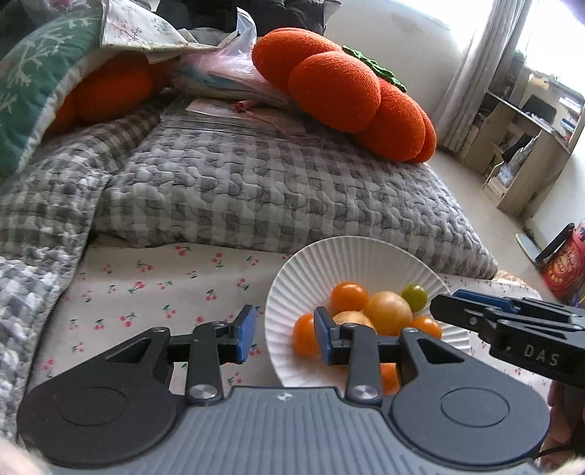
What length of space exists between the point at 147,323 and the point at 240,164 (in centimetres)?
19.6

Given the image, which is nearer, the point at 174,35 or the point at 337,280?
the point at 337,280

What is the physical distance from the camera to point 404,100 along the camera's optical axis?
0.33 m

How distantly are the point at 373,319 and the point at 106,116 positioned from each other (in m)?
0.47

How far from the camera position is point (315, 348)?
0.20 m

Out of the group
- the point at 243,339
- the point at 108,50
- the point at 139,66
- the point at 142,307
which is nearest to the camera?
the point at 243,339

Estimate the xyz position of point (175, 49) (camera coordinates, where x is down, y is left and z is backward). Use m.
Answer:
(-0.316, 0.170, -0.316)

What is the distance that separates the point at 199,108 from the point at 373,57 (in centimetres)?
199.3

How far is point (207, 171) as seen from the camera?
0.920ft

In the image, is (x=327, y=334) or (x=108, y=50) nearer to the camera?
(x=327, y=334)

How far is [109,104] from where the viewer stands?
319mm

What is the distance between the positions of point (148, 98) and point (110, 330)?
0.40 metres

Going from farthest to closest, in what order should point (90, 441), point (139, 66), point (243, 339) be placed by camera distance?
point (139, 66) > point (243, 339) > point (90, 441)

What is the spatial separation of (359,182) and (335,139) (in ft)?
0.39

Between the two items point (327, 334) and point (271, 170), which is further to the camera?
point (271, 170)

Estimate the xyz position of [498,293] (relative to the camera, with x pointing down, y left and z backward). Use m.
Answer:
(0.073, -0.355, -0.344)

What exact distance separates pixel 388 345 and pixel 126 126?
45.4 centimetres

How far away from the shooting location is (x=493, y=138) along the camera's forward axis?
161.6cm

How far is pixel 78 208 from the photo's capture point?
8.82 inches

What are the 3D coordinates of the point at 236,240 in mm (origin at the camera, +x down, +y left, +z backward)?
(-10, 52, -296)

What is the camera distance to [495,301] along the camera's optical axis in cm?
15.2

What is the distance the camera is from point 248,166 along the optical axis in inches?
11.75

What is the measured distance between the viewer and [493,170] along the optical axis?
1.48 meters
